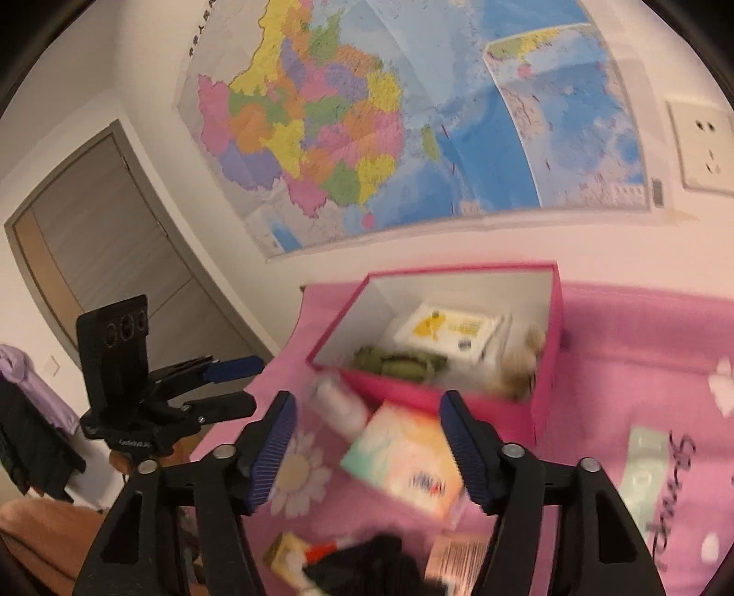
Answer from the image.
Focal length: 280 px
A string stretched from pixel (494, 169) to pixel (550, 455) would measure 29.8 centimetres.
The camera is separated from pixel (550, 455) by 20.3 centimetres.
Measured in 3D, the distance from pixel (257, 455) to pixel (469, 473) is 6.5 centimetres.
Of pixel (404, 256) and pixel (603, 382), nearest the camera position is pixel (603, 382).
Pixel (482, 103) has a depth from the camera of 20.4 centimetres.
